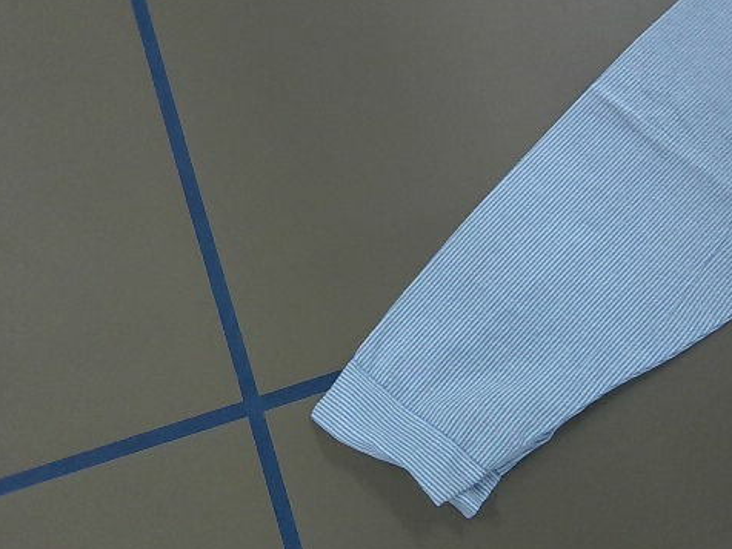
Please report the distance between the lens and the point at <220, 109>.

49.3 centimetres

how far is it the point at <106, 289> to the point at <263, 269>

10.1 centimetres

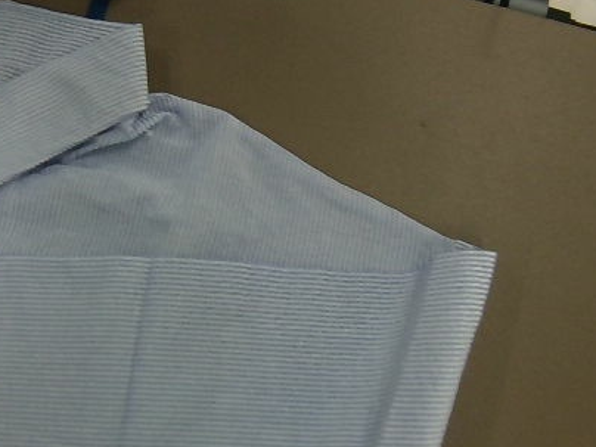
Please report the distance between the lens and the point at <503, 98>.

36.9 centimetres

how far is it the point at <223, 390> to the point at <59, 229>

11.3 centimetres

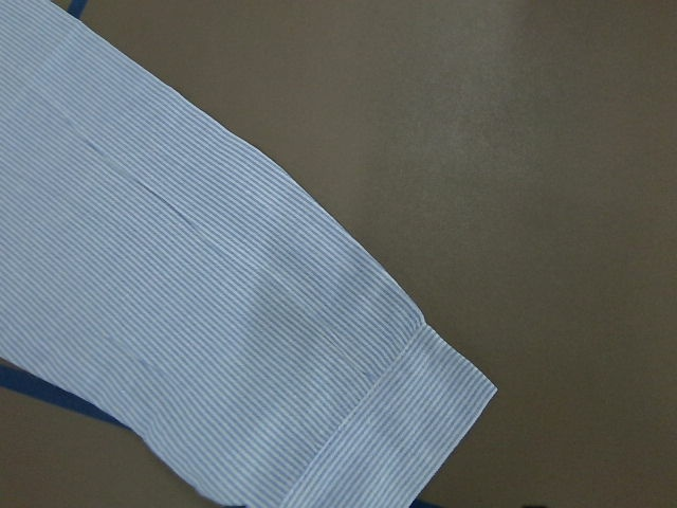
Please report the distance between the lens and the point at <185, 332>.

23.6 centimetres

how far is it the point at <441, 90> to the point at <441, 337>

12.8 centimetres

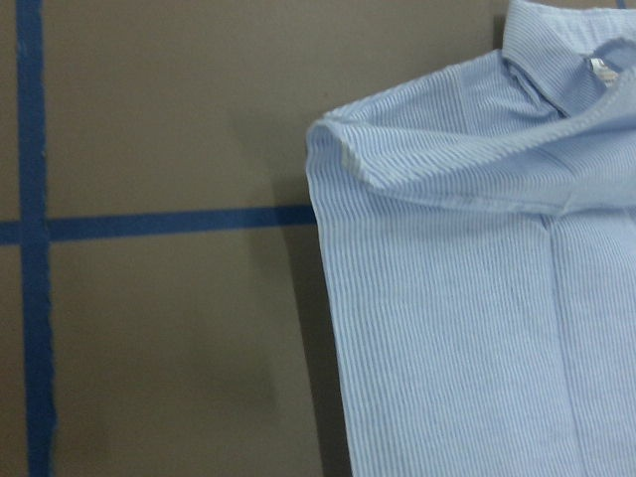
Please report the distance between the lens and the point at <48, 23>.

19.6 centimetres

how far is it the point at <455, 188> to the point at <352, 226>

5.5 centimetres

